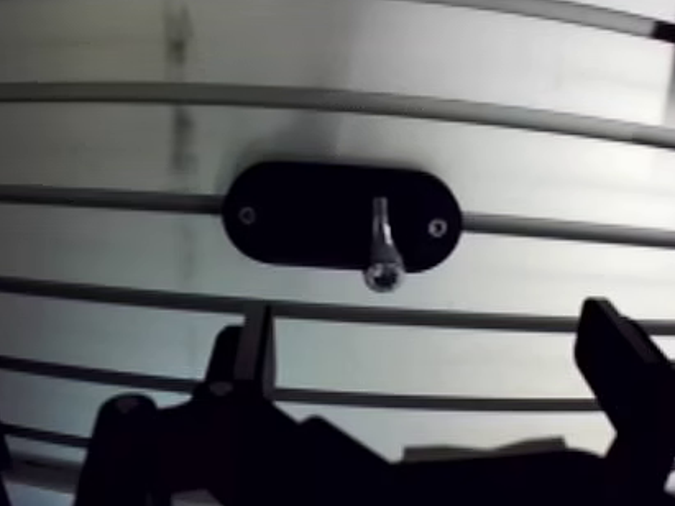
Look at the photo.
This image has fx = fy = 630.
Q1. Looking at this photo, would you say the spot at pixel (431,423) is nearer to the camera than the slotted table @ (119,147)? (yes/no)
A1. No.

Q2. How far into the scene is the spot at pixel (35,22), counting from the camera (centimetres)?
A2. 24.7 centimetres.

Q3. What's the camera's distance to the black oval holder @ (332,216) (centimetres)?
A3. 26.7 centimetres.

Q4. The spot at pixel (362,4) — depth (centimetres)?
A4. 24.7 centimetres.

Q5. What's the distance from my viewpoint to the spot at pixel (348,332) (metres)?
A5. 0.304 metres.

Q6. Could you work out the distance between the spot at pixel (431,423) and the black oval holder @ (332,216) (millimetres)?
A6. 131 millimetres.

